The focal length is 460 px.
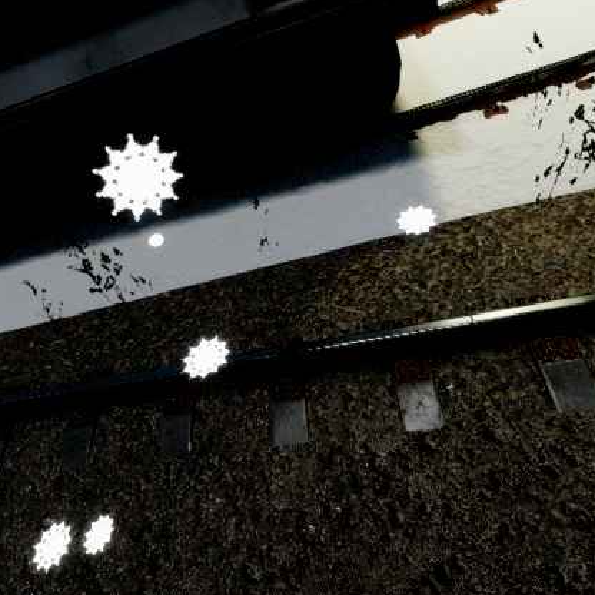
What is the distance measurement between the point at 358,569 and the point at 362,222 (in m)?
2.45

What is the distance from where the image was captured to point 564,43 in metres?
4.58

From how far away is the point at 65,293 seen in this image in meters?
4.08

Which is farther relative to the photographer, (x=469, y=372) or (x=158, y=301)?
(x=158, y=301)

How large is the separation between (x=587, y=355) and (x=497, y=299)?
1.75 ft

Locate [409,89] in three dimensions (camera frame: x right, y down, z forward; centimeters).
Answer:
(110, -210, 475)

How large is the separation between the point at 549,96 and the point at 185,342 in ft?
11.7

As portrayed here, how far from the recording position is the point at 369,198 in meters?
3.83

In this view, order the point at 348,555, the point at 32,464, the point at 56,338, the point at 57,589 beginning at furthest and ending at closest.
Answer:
the point at 56,338 → the point at 32,464 → the point at 57,589 → the point at 348,555

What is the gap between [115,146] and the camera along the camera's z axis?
386 cm

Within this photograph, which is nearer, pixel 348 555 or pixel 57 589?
pixel 348 555

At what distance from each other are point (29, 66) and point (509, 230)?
12.3 ft

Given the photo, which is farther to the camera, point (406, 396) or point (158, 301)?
point (158, 301)

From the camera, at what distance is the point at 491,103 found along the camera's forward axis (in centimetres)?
415

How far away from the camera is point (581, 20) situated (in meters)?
4.77

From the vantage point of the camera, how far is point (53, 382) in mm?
3304

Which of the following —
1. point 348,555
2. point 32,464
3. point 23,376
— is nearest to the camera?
point 348,555

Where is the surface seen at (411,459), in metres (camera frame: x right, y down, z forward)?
(0.55, 0.81, 2.39)

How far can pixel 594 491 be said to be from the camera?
2.15 meters

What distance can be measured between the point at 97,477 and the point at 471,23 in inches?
231

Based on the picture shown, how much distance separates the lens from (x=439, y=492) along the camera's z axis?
2.27 metres

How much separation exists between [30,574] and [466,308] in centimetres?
293

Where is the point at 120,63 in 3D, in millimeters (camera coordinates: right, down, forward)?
(-1308, -1720, 3209)
